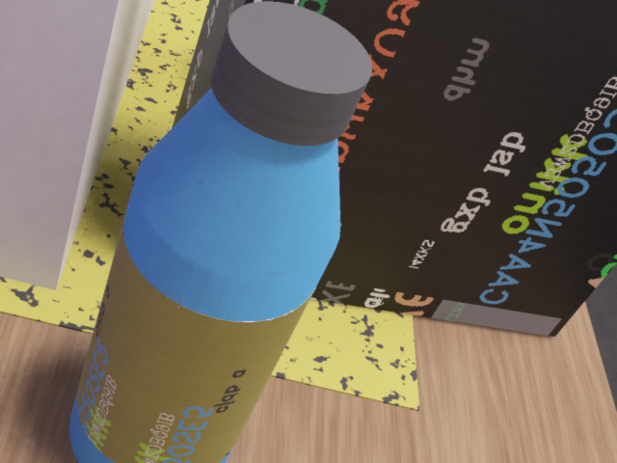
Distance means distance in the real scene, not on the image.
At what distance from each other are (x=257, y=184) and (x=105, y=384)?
7.9 cm

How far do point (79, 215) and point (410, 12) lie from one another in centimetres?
13.6

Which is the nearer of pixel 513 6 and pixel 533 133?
pixel 513 6

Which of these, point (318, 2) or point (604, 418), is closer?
point (318, 2)

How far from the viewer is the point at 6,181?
258 mm

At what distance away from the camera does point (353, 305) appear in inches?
12.92

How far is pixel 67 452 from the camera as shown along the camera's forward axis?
0.25 meters

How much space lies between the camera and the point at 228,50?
168mm

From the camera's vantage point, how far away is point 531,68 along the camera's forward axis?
258 millimetres

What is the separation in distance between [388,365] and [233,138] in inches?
6.34

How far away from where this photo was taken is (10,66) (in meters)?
0.23

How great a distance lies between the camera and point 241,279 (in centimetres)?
18.4

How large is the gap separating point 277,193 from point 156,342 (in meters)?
0.05

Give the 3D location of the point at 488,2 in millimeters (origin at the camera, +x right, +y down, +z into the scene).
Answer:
(49, -63, 241)

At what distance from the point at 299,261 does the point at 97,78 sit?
0.08 meters

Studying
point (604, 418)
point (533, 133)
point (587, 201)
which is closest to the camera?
point (533, 133)

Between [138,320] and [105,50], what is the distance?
7.2 cm

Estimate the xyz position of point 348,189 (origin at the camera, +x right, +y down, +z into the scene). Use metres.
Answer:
(0.013, -0.014, 0.286)

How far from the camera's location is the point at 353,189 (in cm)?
28.6

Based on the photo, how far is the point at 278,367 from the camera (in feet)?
0.97

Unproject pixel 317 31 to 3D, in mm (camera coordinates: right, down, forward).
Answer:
(2, -41, 179)

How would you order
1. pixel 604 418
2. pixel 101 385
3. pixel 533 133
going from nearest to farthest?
pixel 101 385 → pixel 533 133 → pixel 604 418

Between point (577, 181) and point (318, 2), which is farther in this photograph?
point (577, 181)
